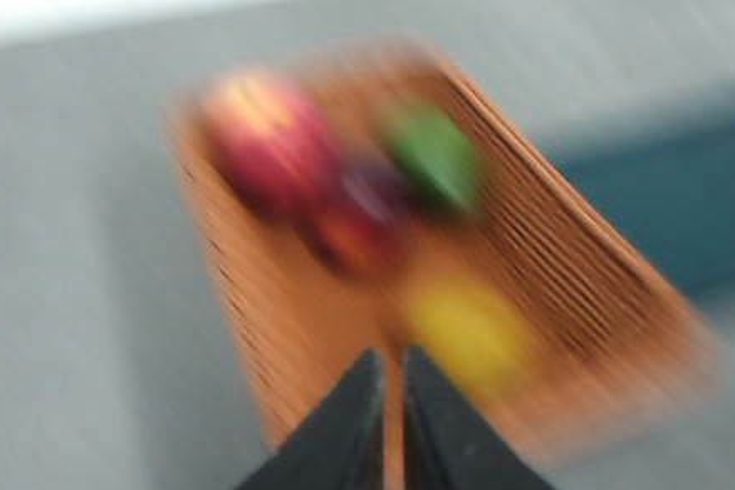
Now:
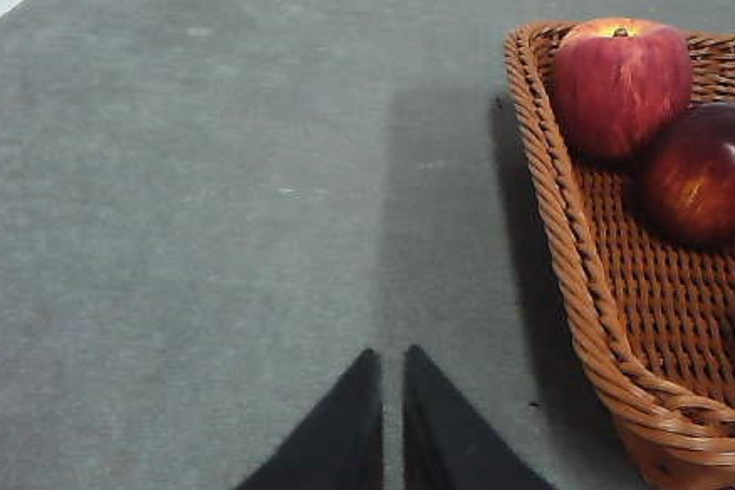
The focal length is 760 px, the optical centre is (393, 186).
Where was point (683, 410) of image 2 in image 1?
hidden
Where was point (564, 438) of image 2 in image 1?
hidden
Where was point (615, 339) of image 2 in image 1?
hidden
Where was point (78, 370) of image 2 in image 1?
out of view
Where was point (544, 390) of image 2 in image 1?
hidden
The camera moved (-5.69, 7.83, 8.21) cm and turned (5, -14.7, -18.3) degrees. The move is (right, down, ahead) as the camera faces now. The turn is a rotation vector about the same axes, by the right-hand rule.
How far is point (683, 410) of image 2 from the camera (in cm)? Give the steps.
In image 1: hidden, so can't triangulate
Estimated depth ≈ 20.0 cm
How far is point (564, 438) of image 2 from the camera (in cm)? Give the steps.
In image 1: hidden, so can't triangulate
Estimated depth ≈ 26.1 cm
